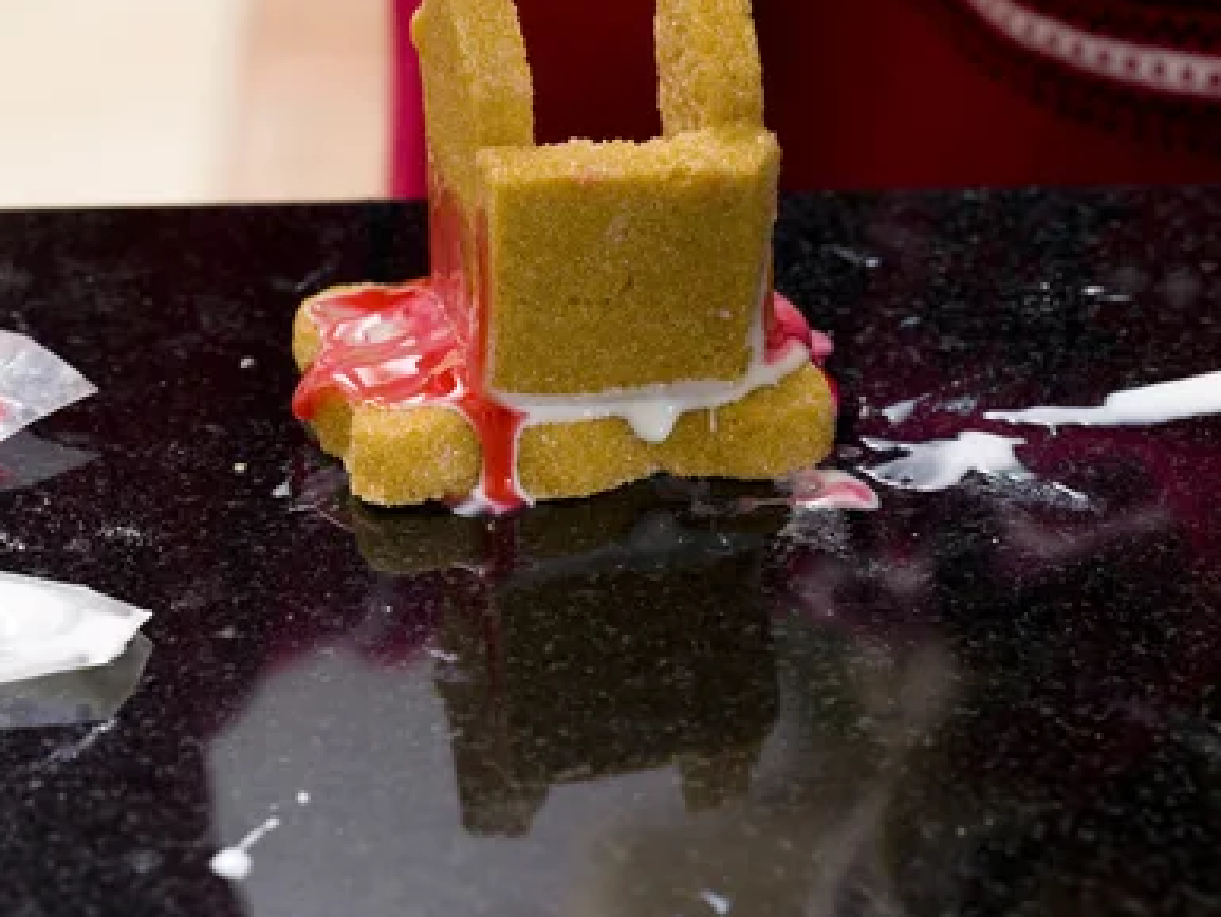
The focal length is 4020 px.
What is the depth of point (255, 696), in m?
0.64
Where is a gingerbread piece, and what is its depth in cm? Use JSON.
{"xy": [578, 271], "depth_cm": 66.8}
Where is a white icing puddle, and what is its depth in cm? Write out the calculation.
Position in the image: (946, 461)
Opposite edges: (867, 471), (1022, 445)
Span in the image = sqrt((1022 - 867)**2 + (471 - 445)**2) = 157 px
Physical span ~ 2.7 cm
Depth = focal length * physical span / span in the image = 4020 * 2.7 / 157 = 69.1 cm
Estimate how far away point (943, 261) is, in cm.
75.5
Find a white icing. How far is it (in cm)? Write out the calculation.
Position in the image: (667, 398)
Opposite edges: (524, 426), (810, 353)
Span in the image = sqrt((810 - 524)**2 + (426 - 353)**2) = 295 px
Physical span ~ 5.0 cm
Depth = focal length * physical span / span in the image = 4020 * 5.0 / 295 = 68.1 cm
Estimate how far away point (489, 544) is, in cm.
67.2
